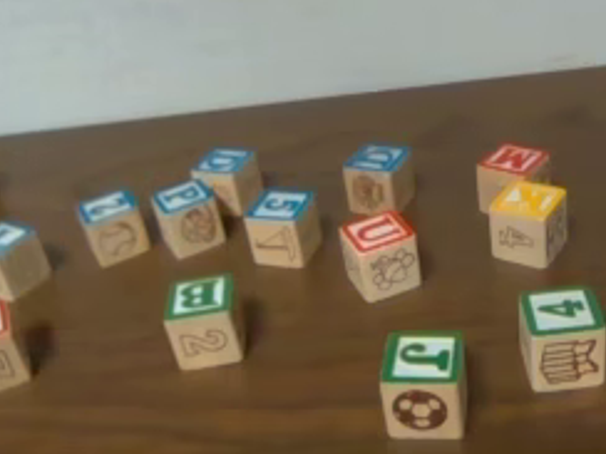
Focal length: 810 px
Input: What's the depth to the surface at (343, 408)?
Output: 0.34 meters.
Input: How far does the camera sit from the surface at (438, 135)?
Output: 0.54 meters.
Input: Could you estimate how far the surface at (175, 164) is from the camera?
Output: 0.57 meters.
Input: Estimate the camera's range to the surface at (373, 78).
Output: 0.62 meters.
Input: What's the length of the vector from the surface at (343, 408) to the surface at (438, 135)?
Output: 0.25 meters.
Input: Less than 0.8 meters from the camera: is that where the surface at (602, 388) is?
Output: Yep.
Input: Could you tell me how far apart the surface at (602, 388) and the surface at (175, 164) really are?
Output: 0.34 meters.
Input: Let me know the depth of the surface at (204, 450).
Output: 0.34 meters.
